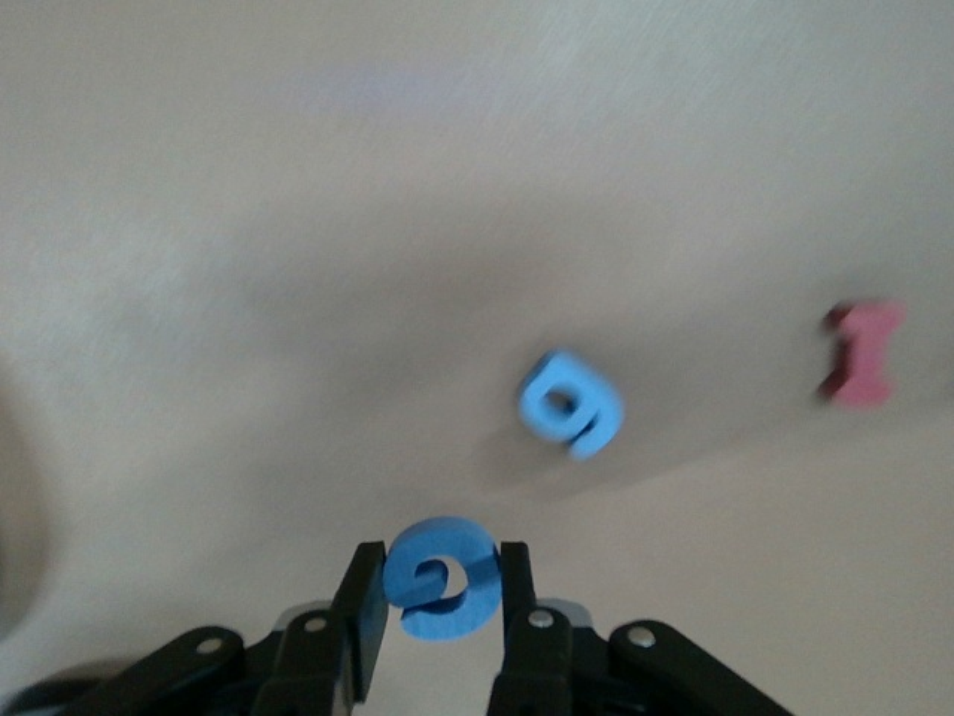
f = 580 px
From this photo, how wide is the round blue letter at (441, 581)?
~3.0 cm.
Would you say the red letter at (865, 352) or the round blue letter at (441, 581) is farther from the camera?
The red letter.
